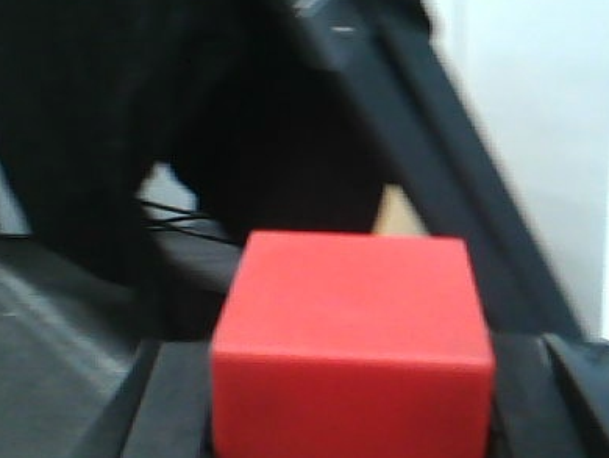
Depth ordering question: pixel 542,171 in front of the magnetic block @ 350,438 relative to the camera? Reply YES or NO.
NO.

